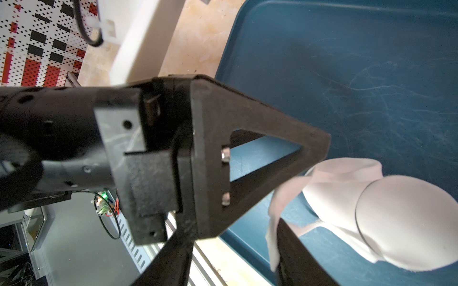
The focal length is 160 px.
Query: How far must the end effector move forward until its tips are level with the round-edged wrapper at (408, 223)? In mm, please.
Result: 24
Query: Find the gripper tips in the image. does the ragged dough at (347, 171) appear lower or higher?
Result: higher
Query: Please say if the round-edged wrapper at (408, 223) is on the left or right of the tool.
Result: right
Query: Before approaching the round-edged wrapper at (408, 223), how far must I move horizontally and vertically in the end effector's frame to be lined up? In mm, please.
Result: 139 to the right, then 23 down
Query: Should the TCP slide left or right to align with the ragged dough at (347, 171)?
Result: right
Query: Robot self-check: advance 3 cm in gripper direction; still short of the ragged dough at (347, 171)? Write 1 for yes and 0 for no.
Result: 1
